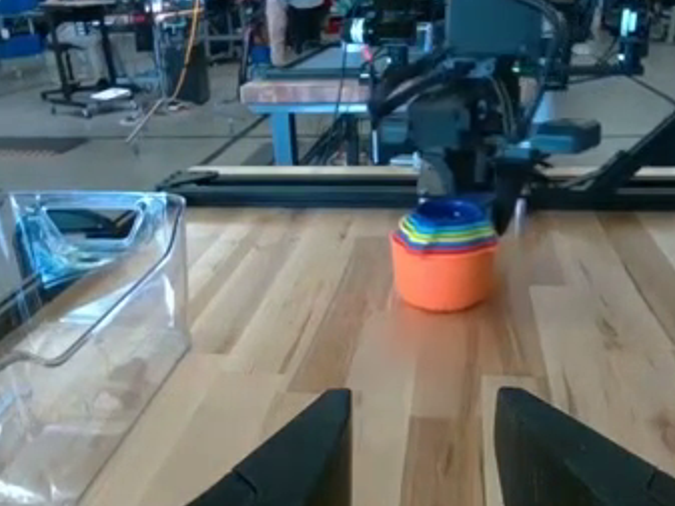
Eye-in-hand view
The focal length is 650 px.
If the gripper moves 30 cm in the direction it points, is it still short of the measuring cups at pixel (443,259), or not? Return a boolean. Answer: True
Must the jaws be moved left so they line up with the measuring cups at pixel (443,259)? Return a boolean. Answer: False
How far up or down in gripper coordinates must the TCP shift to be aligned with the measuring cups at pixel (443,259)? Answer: Down by 8.1 cm
